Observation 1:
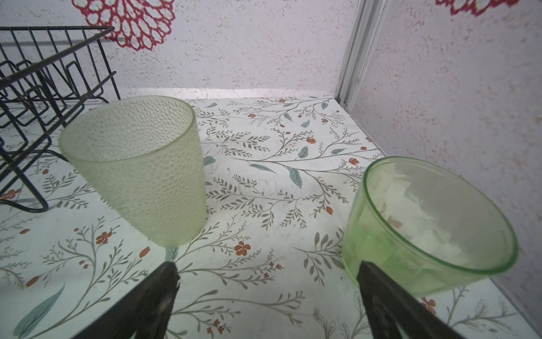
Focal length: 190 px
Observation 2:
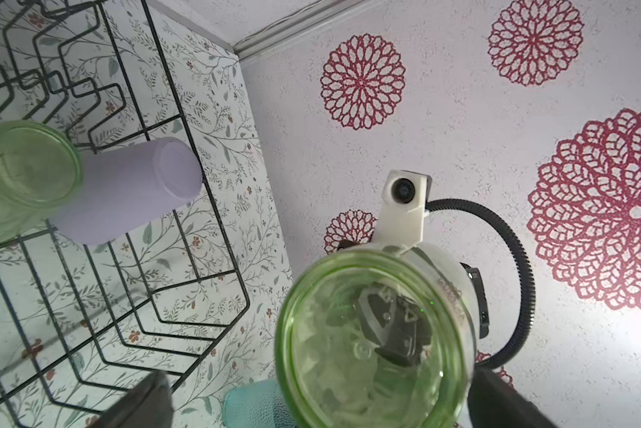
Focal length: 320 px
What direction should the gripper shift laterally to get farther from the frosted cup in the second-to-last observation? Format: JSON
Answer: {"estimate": "right"}
